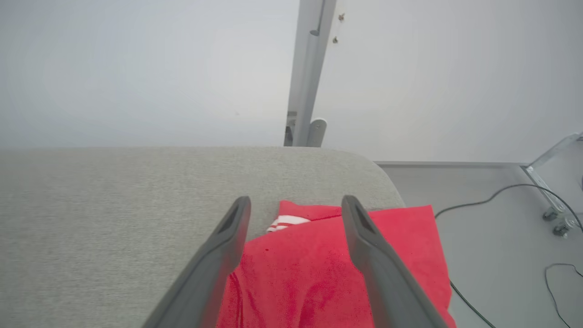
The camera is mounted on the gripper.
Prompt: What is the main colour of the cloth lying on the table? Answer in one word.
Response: Red

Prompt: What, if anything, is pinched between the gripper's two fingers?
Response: Nothing, the fingers are open

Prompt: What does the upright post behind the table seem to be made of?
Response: Metal

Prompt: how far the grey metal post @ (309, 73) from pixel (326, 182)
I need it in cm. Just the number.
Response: 30

